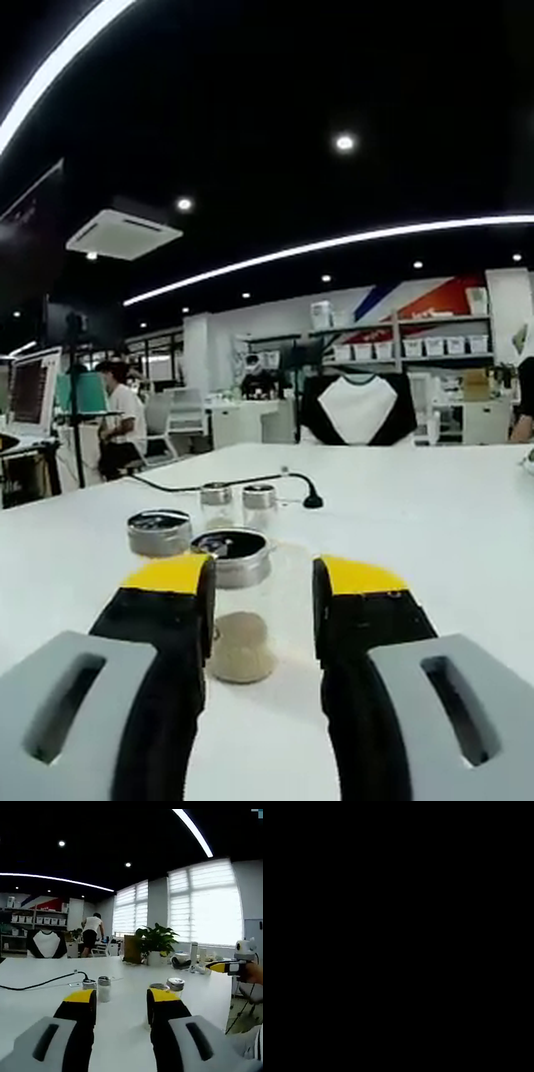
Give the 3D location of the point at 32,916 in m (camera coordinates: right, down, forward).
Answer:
(-3.794, -0.920, 3.551)

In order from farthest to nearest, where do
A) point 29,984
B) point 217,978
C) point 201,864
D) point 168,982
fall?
point 201,864, point 217,978, point 29,984, point 168,982

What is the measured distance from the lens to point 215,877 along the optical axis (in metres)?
1.846

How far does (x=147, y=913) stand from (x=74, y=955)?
2163mm

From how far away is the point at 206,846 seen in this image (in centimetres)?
133.0

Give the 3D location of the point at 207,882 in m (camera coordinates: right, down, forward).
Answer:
(1.596, -1.172, 2.002)

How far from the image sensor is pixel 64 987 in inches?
17.66

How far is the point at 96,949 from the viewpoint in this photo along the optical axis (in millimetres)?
2737

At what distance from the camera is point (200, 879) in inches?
83.33

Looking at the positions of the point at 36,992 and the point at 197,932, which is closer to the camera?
the point at 36,992

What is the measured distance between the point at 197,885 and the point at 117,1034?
279.2cm

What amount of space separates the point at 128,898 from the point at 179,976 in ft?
11.856

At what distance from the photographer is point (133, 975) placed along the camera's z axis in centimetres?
75.1

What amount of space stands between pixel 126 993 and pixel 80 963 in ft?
1.904

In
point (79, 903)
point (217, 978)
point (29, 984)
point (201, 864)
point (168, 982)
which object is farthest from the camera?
point (79, 903)

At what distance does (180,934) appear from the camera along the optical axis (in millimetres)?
2531

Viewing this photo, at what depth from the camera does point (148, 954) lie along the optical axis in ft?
3.408

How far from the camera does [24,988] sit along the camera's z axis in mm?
317

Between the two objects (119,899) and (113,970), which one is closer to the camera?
(113,970)

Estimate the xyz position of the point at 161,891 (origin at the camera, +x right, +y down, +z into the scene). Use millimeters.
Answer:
(770, -1230, 2879)

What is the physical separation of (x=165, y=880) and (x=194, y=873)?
0.806m

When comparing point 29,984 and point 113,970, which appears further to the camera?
point 113,970

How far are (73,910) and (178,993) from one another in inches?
210.22
